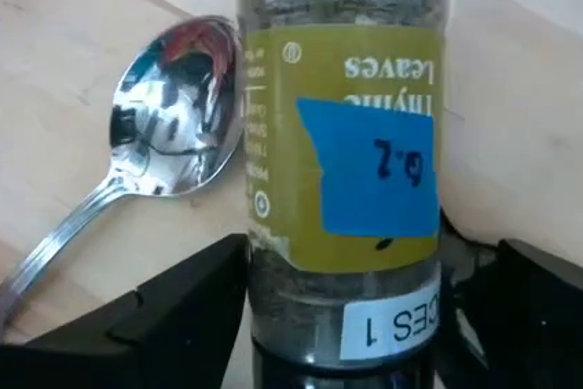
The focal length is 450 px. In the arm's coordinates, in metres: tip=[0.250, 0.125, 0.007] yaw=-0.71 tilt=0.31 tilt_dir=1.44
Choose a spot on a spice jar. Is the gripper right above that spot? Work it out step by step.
Spice jar: at (343, 149)
Where the gripper would land: (375, 255)
Gap right in the picture ≈ -0.004 m
Gap up in the picture ≈ 0.027 m
Picture right, in the arm's axes = (cos(yaw), sin(yaw)) = (cos(-0.71), sin(-0.71)) = (0.758, -0.652)
Picture up, in the arm's axes = (-sin(yaw), cos(yaw)) = (0.652, 0.758)
Move = gap right * picture right + gap up * picture up = -0.004 * (0.758, -0.652) + 0.027 * (0.652, 0.758) = (0.015, 0.023) m
Target = tip + move = (0.250, 0.125) + (0.015, 0.023) = (0.265, 0.148) m
Length of the move = sqrt(0.015^2 + 0.023^2) = 0.027 m
Lined up (within 0.02 m)? 0.027 >= 0.02, so no
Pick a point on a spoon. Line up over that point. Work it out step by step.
Spoon: at (173, 109)
Where the gripper would land: (375, 255)
Gap right in the picture ≈ -0.051 m
Gap up in the picture ≈ 0.035 m
Picture right, in the arm's axes = (cos(yaw), sin(yaw)) = (cos(-0.71), sin(-0.71)) = (0.758, -0.652)
Picture up, in the arm's axes = (-sin(yaw), cos(yaw)) = (0.652, 0.758)
Move = gap right * picture right + gap up * picture up = -0.051 * (0.758, -0.652) + 0.035 * (0.652, 0.758) = (-0.016, 0.060) m
Target = tip + move = (0.250, 0.125) + (-0.016, 0.060) = (0.234, 0.185) m
Length of the move = sqrt((-0.016)^2 + 0.060^2) = 0.062 m
Lined up to begin with (within 0.02 m)? 0.062 >= 0.02, so no
